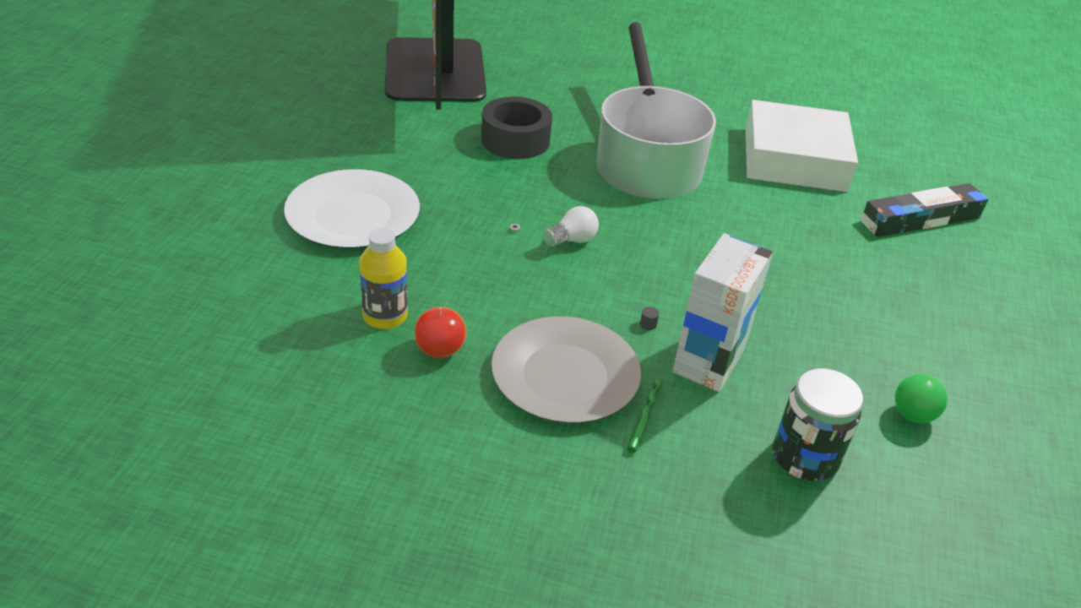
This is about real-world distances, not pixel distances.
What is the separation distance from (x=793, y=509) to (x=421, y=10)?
1.262 metres

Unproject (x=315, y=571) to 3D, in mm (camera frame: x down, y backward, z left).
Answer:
(254, -920, 214)

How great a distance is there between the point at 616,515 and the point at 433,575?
7.76 inches

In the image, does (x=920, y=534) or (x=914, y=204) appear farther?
(x=914, y=204)

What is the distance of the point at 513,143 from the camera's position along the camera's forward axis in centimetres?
147.5

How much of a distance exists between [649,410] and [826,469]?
0.662 feet

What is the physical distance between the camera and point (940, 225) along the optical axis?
1439mm

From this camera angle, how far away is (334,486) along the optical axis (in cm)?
99.7

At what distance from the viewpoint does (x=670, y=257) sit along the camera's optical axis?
1333 millimetres

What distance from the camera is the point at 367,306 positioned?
116.7 centimetres

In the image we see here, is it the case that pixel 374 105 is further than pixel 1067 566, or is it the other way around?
pixel 374 105

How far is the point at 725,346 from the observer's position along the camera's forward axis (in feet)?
3.600

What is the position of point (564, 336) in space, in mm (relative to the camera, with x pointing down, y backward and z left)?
(40, -1183, -29)

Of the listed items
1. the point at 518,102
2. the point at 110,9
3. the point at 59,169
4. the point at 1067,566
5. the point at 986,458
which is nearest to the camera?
the point at 1067,566

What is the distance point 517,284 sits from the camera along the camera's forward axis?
49.82 inches

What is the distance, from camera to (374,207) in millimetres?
1365

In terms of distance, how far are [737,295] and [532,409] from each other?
0.847 feet
